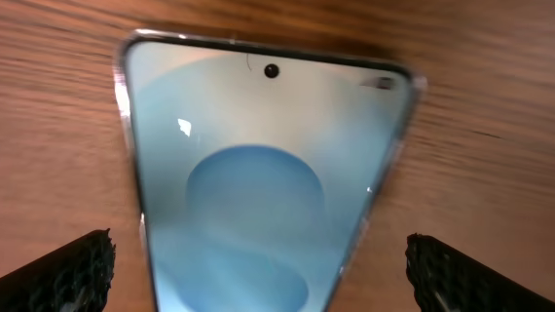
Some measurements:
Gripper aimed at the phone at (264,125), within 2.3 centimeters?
no
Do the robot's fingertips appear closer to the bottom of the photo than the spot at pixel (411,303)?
No.
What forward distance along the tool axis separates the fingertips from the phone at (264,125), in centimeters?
Moving straight along its axis, the tool tip reaches the level of the phone at (264,125) after 0.7 centimeters.
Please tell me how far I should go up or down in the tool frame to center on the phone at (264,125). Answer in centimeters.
The TCP, moving up or down in the tool frame to center on the phone at (264,125), needs to go 3.8 centimeters up.
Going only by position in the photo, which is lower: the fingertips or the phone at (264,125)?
The fingertips are lower in the photo.
